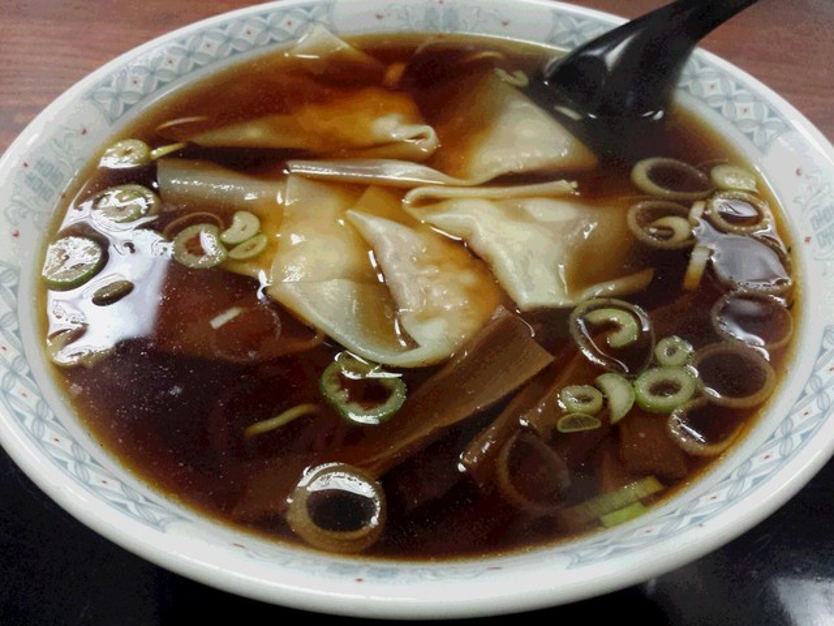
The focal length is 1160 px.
closer to viewer the green onion ring @ column 670, row 171 vs the sliced green onion @ column 609, row 502 = sliced green onion
camera-to-wrinkled wonton skin @ column 538, row 240 distance (m) = 0.28
depth order pixel column 296, row 189 vs pixel column 235, row 498 - farther = pixel column 296, row 189
the wrinkled wonton skin @ column 538, row 240 / the green onion ring @ column 670, row 171 distance (m) = 0.05
pixel column 821, row 205 depth from viewpoint (m) = 0.28
